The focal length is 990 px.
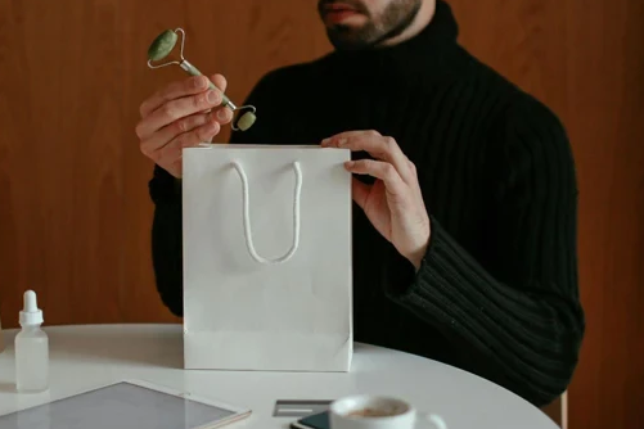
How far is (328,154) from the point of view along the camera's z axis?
1.12m

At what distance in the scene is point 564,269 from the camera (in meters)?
1.47

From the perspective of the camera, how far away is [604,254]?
78.6 inches

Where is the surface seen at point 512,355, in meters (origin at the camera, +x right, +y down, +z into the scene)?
(0.26, 0.19, 1.36)

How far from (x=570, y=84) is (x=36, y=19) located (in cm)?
111

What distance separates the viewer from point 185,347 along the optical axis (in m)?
1.18

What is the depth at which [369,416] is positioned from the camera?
34.0 inches

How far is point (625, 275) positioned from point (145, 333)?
1060 millimetres

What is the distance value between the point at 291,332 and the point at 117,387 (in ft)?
0.68

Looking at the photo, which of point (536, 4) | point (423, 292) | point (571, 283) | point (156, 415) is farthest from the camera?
point (536, 4)

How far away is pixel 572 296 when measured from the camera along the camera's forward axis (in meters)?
1.46

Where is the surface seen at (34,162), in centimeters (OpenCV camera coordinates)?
(-61, -11, 211)

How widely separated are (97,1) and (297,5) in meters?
0.42

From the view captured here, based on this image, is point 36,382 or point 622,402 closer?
point 36,382

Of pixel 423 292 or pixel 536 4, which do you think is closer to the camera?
pixel 423 292

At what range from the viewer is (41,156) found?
211 centimetres

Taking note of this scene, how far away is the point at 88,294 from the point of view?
215 cm

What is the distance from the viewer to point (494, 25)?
1.97m

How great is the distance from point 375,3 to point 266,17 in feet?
1.51

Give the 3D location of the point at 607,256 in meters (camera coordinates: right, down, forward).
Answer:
(0.57, 0.08, 2.00)

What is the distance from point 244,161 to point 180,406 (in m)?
0.28

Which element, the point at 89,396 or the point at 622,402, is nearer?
the point at 89,396

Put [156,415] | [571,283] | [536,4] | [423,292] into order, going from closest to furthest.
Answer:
[156,415]
[423,292]
[571,283]
[536,4]
